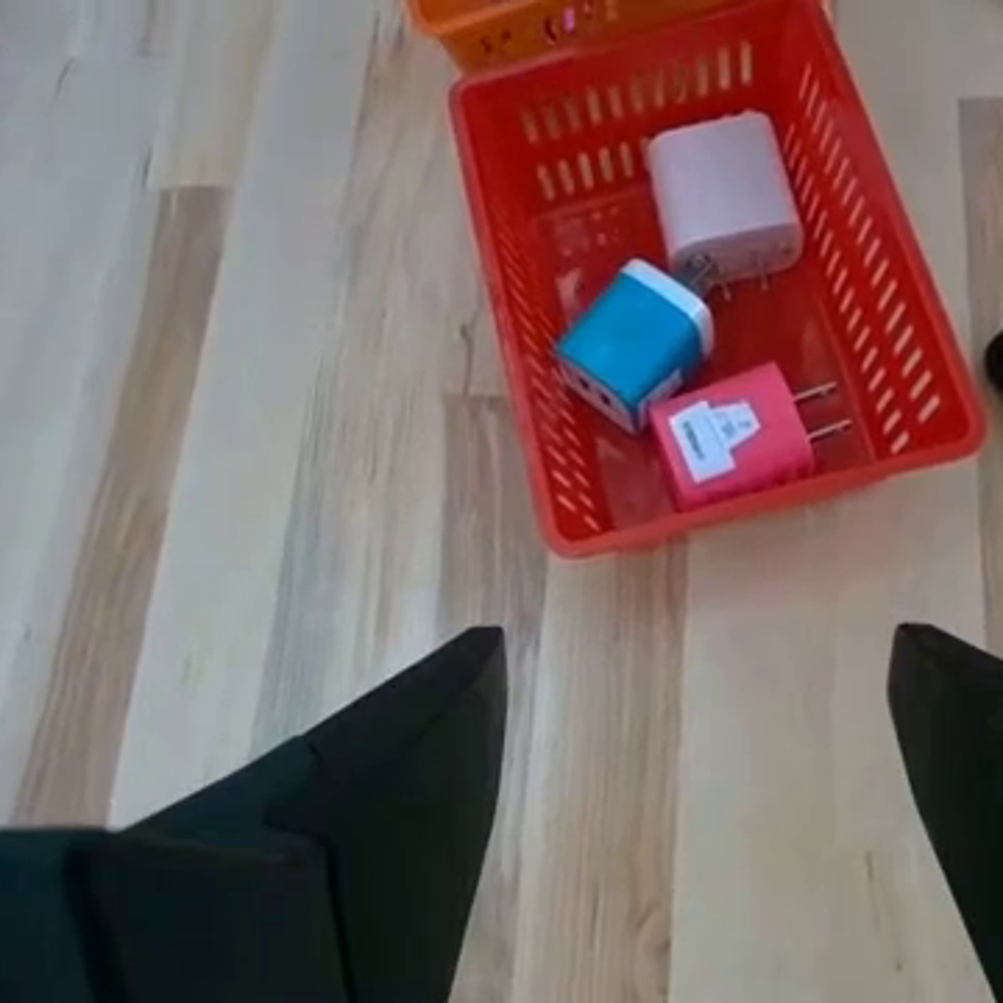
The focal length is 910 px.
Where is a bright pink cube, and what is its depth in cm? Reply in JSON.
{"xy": [736, 441], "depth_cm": 25.8}
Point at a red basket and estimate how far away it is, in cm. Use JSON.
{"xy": [703, 266], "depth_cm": 28.7}
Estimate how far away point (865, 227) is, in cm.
26.0
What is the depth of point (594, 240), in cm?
31.8
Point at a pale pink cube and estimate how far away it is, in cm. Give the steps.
Pixel: (717, 201)
Edges: (703, 123), (743, 277)
Size in the image = √((743 - 703)² + (277 - 123)²) = 159 px
Actual size ≈ 5.2 cm
Distance from the camera = focal length · actual size / size in the image = 910 · 5.2 / 159 = 29.8 cm
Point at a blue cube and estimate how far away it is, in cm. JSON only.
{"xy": [633, 344], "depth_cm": 27.2}
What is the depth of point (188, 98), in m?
0.359
